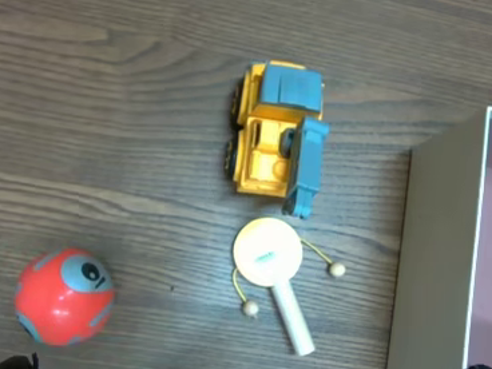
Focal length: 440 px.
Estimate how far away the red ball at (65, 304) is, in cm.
25.8
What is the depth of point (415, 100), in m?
0.36
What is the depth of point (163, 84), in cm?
33.2
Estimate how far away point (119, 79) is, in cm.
32.8
